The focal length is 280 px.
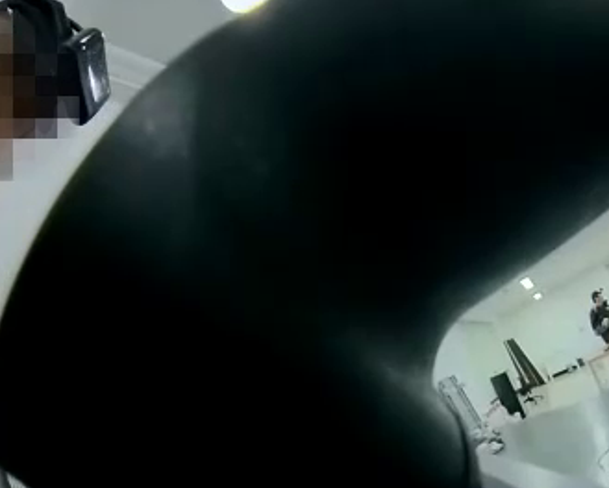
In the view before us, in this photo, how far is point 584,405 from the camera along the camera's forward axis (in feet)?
6.67

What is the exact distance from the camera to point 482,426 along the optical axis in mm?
2826

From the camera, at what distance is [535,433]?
2071 mm

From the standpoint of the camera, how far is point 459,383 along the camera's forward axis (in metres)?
3.43

